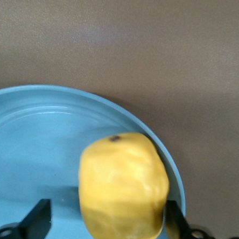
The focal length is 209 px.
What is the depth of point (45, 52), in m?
0.15
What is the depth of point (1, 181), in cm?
16.6
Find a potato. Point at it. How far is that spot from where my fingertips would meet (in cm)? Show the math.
Where the fingertips would meet: pixel (110, 205), depth ≈ 16.4 cm
Potato: pixel (123, 190), depth ≈ 12.5 cm
Forward = object depth − fingertip depth = 12.5 − 16.4 = -3.9 cm
Right of the fingertips ≈ 1.0 cm
Down from the fingertips ≈ -2.3 cm
Total distance = √(forward² + right² + down²) = √((-3.9)² + 1.0² + (-2.3)²) = 4.6 cm
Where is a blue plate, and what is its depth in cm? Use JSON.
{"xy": [15, 140], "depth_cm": 15.7}
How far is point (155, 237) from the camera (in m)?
0.14
